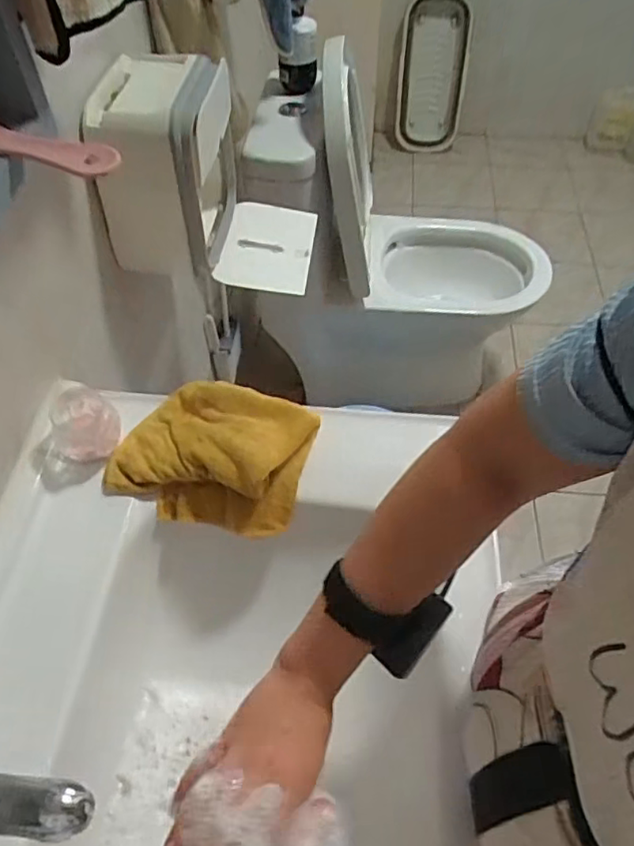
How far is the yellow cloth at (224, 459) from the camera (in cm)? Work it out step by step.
Opposite edges: (111, 454), (293, 512)
True size ≈ 19.7 cm
Size in the image = √((293 - 111)² + (512 - 454)²) = 191 px
Focal length ≈ 610 px
Distance = focal length · true size / size in the image = 610 · 19.7 / 191 = 62.9 cm
